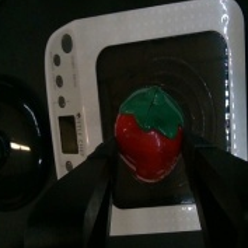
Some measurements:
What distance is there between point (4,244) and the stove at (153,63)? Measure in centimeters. around 22cm
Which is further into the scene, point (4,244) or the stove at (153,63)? point (4,244)
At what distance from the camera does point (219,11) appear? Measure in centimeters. around 18cm
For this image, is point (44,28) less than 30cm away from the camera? yep
